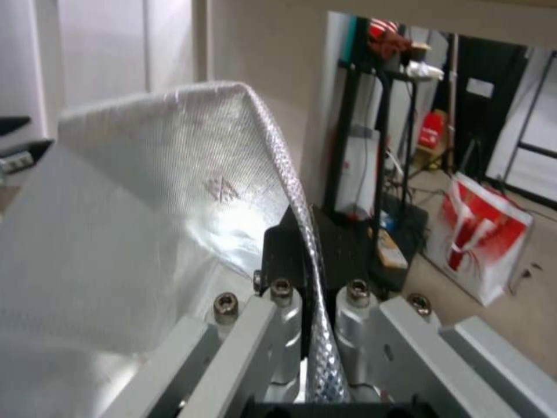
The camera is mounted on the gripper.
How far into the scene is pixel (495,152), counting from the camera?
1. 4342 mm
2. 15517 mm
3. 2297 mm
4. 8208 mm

3.

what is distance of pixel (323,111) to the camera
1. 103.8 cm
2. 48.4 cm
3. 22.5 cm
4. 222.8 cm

1.

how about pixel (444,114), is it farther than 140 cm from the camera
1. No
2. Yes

2.

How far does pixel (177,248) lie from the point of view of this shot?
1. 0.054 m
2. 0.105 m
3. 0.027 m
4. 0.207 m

4.

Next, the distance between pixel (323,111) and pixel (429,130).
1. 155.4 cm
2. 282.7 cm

1.

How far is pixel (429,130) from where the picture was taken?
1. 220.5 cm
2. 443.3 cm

1.

